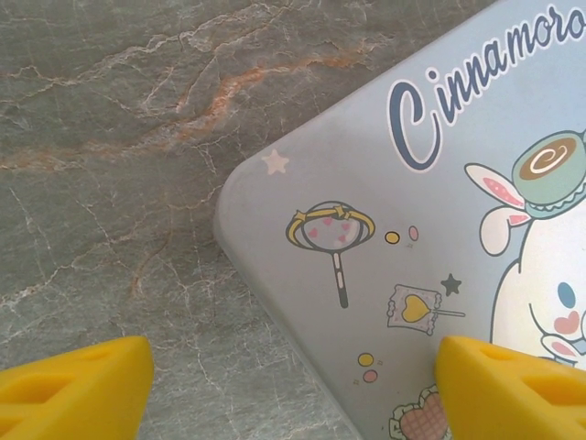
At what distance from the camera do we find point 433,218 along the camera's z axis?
9.3 cm

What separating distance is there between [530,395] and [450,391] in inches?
1.05

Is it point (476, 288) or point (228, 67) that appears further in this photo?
point (228, 67)

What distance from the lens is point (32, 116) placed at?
0.453ft

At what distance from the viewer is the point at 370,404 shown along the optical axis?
0.284 feet

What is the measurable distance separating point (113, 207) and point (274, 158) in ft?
0.29

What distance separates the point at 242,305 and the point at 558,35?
14.4 centimetres

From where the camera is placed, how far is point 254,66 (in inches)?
6.39

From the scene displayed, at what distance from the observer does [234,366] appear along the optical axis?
0.15 meters

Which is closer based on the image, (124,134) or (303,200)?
(303,200)

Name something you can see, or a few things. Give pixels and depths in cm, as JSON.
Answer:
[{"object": "bench", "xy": [111, 111], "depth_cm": 14.6}, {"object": "tin", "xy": [385, 229], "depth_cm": 9.0}]

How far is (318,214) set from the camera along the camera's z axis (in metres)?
0.09

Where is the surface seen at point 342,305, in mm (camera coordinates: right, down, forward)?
(13, 21, 87)

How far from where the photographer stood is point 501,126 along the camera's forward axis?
3.94 inches

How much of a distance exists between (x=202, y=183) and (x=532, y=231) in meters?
0.12

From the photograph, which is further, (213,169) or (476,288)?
(213,169)

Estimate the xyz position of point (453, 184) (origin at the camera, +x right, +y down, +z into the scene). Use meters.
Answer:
(0.044, -0.010, 0.095)

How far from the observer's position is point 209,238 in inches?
6.00
